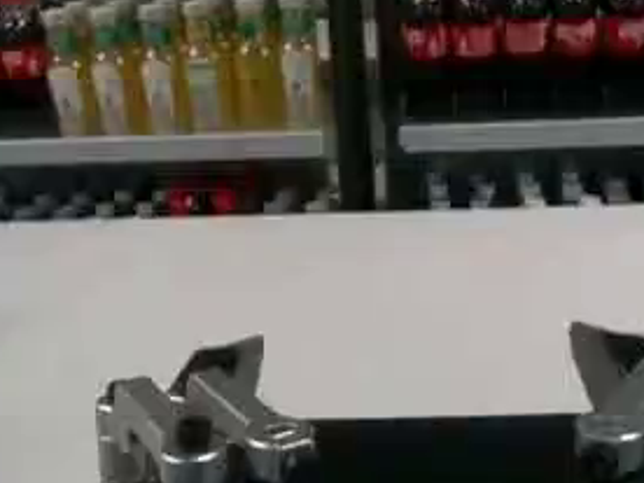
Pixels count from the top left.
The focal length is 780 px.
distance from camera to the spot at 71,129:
123.0 centimetres
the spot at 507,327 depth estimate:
46.7 centimetres
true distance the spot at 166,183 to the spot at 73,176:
19.5 centimetres
